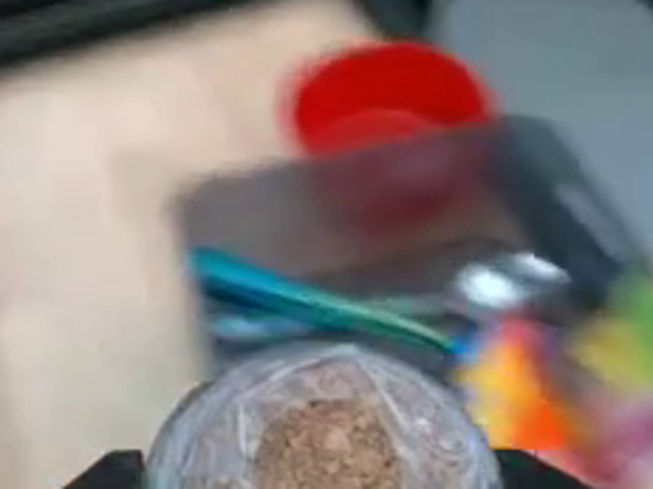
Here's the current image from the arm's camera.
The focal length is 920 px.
Input: What's the spatial distance between pixel (416, 142) and pixel (182, 219) in cm? Roughly is fine. Answer in a sentence.
Output: It's about 13 cm.
Input: What's the spatial distance between pixel (515, 173) and pixel (128, 233) in cm? Roughly is fine. Answer in a sentence.
Output: It's about 22 cm.
Input: What's the spatial distance between pixel (380, 408) and pixel (179, 43) in cm? Roughly is fine. Answer in a sentence.
Output: It's about 59 cm.
